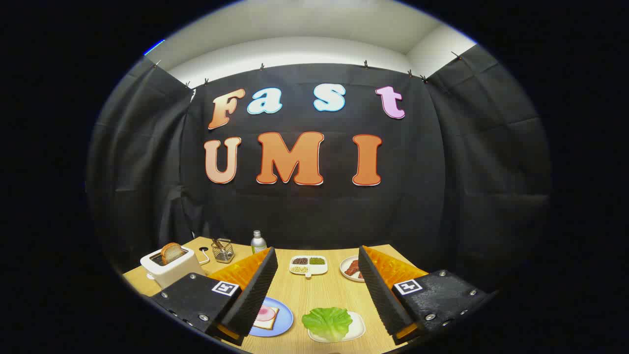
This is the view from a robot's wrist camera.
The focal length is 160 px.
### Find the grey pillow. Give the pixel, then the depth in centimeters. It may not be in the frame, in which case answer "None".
None

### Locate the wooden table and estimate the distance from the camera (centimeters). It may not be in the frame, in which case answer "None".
(314, 295), 41.2 cm

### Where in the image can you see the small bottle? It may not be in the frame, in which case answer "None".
(258, 242)

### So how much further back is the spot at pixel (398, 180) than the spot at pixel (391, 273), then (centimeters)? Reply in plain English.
74.9 cm more distance.

